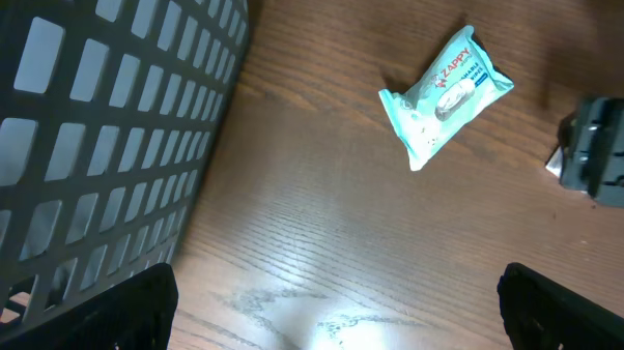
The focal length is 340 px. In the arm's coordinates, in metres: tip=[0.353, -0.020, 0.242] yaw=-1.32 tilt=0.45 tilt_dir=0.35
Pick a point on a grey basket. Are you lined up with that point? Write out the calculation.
Grey basket: pixel (122, 46)
Spot straight below the gripper: (345, 195)
Error right in the picture ≈ -0.103 m
Error up in the picture ≈ 0.088 m
Picture right, in the arm's axes = (cos(yaw), sin(yaw)) = (cos(-1.32), sin(-1.32)) = (0.248, -0.969)
Picture up, in the arm's axes = (-sin(yaw), cos(yaw)) = (0.969, 0.248)
Move = error right × picture right + error up × picture up = -0.103 × (0.248, -0.969) + 0.088 × (0.969, 0.248) = (0.060, 0.122) m
New position = tip + move = (0.353, -0.020) + (0.060, 0.122) = (0.413, 0.102) m
Length of the move = √(0.060² + 0.122²) = 0.136 m
Lined up (within 0.02 m)? 0.136 ≥ 0.02, so no
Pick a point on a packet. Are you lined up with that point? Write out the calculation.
Packet: pixel (461, 85)
Spot straight below the gripper: (345, 195)
Error right in the picture ≈ 0.102 m
Error up in the picture ≈ 0.104 m
Picture right, in the arm's axes = (cos(yaw), sin(yaw)) = (cos(-1.32), sin(-1.32)) = (0.248, -0.969)
Picture up, in the arm's axes = (-sin(yaw), cos(yaw)) = (0.969, 0.248)
Move = error right × picture right + error up × picture up = 0.102 × (0.248, -0.969) + 0.104 × (0.969, 0.248) = (0.126, -0.073) m
New position = tip + move = (0.353, -0.020) + (0.126, -0.073) = (0.479, -0.093) m
Length of the move = √(0.126² + (-0.073)²) = 0.146 m
Lined up (within 0.02 m)? 0.146 ≥ 0.02, so no
